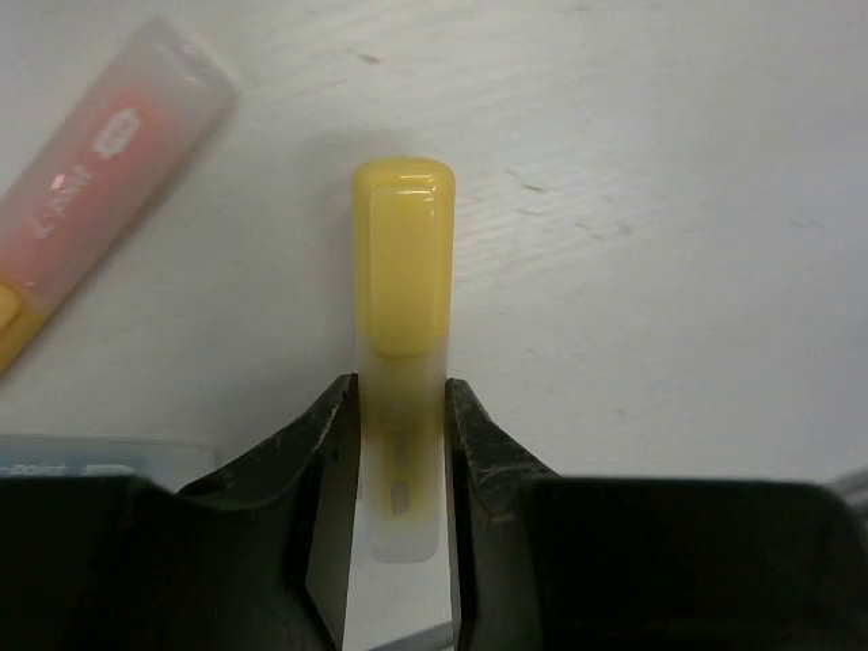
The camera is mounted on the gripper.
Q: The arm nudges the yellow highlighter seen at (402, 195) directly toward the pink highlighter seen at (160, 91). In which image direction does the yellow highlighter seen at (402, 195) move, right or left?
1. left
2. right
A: 1. left
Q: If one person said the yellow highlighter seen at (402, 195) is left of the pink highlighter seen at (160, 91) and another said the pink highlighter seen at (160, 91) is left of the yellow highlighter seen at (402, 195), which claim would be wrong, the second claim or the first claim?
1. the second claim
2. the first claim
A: 2. the first claim
